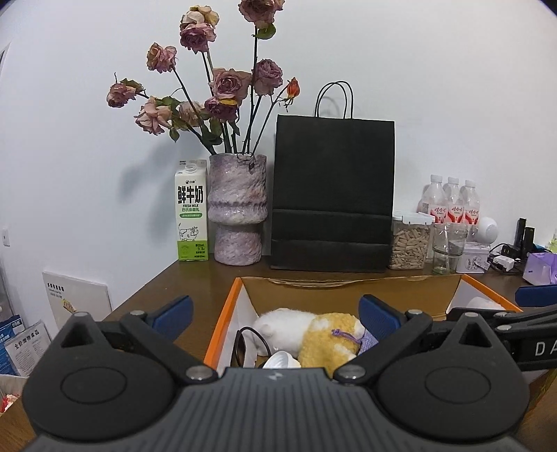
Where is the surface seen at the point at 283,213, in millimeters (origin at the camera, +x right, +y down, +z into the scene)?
(13, -39, 528)

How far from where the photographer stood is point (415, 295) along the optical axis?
316 millimetres

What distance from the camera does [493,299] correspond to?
23.6cm

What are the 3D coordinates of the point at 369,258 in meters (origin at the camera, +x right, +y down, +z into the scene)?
(0.195, 0.055, 0.523)

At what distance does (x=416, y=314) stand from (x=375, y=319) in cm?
2.7

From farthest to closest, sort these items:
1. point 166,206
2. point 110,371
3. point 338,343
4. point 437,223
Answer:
point 166,206
point 437,223
point 338,343
point 110,371

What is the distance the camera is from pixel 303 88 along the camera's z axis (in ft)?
1.863

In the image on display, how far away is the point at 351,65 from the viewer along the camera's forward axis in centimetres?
54.2

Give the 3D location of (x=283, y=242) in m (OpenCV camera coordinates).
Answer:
(0.014, 0.020, 0.534)

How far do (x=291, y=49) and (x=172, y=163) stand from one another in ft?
1.424

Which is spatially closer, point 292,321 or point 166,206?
point 292,321

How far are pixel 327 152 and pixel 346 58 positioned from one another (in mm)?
297

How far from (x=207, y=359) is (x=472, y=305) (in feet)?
0.877

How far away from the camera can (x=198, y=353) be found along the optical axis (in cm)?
26.6

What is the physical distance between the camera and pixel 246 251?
55.7 centimetres

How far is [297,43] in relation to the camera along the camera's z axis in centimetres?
54.0

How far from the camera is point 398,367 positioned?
57mm

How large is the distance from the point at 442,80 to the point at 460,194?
328mm

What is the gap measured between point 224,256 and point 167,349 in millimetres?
500

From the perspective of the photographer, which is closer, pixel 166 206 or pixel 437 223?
pixel 437 223

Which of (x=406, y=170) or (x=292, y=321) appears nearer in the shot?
(x=292, y=321)

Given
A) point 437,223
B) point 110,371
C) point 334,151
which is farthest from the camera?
point 437,223

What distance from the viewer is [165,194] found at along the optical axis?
0.654 meters
